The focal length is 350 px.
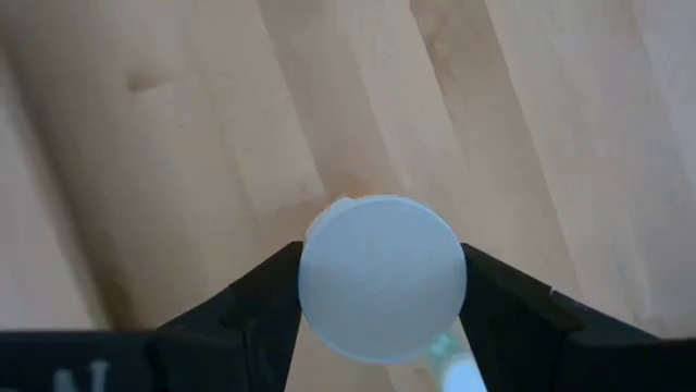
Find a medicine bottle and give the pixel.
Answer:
(383, 277)

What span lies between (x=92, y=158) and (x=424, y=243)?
0.229 meters

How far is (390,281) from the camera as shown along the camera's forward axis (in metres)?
0.091

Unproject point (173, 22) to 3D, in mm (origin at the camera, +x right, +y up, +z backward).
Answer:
(-111, 110, -223)

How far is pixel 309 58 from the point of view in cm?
22.7

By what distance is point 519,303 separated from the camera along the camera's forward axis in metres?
0.069

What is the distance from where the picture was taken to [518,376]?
71 mm

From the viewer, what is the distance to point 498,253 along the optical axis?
0.236 m

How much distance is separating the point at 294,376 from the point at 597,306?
212 millimetres

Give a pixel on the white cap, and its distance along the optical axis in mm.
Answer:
(315,285), 91 mm

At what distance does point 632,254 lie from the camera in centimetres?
24.0

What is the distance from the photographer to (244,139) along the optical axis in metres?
0.227

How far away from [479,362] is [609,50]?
0.814 feet

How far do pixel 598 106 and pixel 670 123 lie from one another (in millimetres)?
52

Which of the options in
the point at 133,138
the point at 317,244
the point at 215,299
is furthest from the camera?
the point at 133,138

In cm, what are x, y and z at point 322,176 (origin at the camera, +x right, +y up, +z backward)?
(-1.7, 1.2, -23.0)

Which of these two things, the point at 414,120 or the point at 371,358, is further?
the point at 414,120

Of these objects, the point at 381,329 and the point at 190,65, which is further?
the point at 190,65

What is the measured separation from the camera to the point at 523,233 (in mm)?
237
